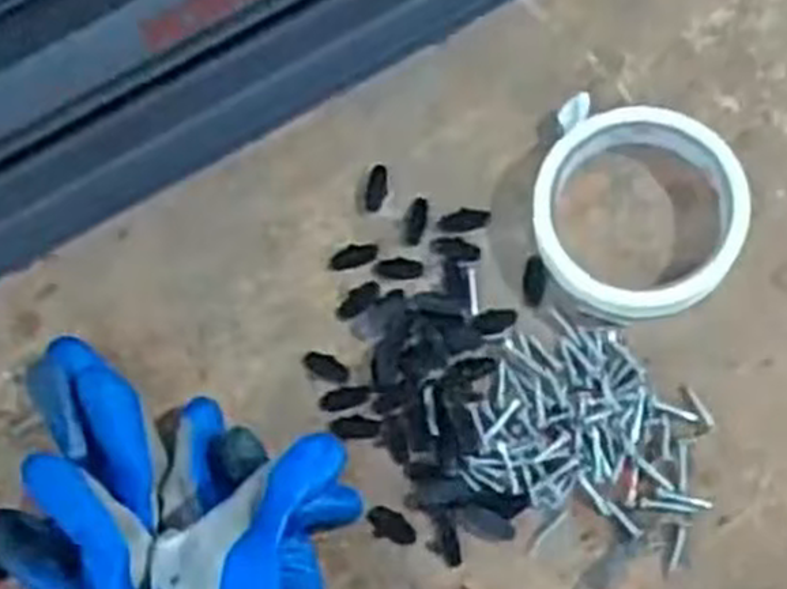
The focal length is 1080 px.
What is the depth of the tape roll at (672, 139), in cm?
48.6
